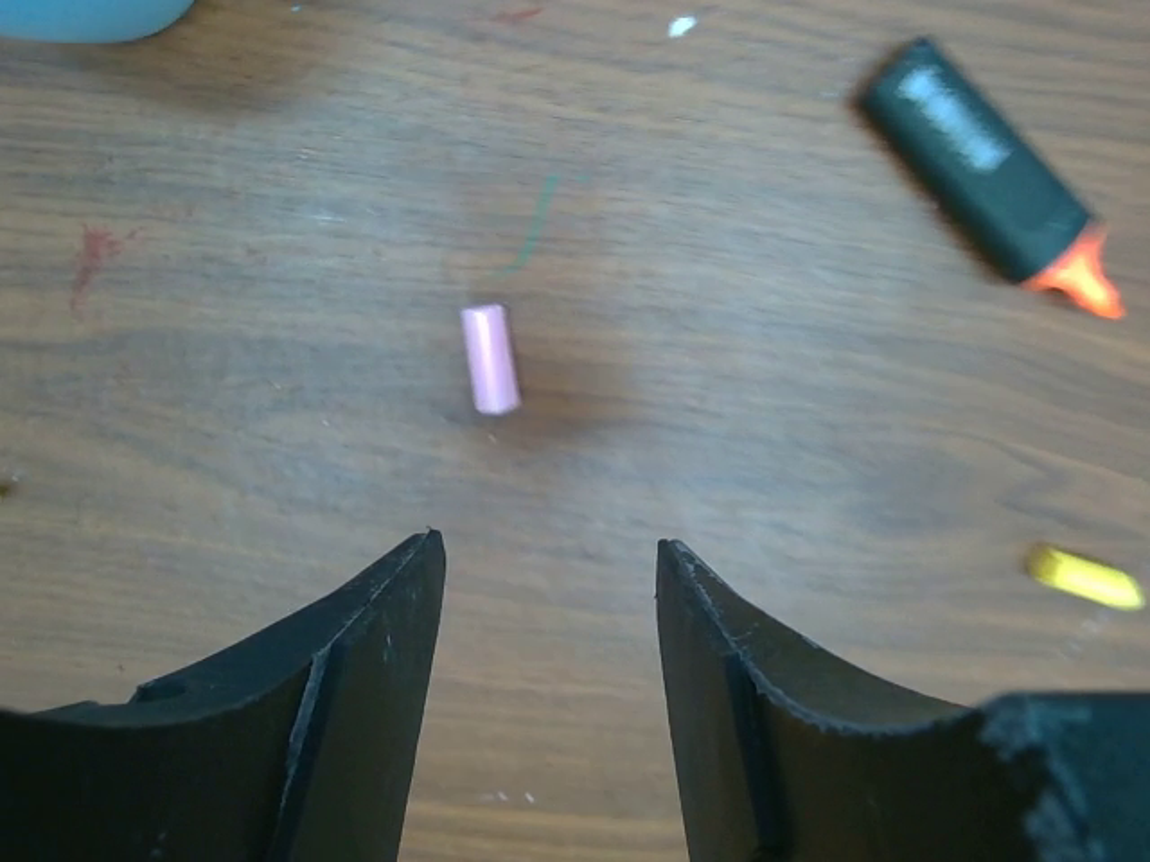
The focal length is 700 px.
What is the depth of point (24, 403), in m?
0.21
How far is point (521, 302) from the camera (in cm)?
20.6
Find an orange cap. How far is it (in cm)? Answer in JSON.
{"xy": [1075, 273], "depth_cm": 19.6}
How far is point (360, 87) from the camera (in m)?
0.19
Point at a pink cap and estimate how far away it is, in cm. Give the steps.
Location: (486, 322)
Edge pixels: (482, 305), (499, 414)
Size in the image = √((499 − 482)² + (414 − 305)²) = 110 px
Real size ≈ 3.1 cm
Depth = focal length × real size / size in the image = 700 × 3.1 / 110 = 19.7 cm
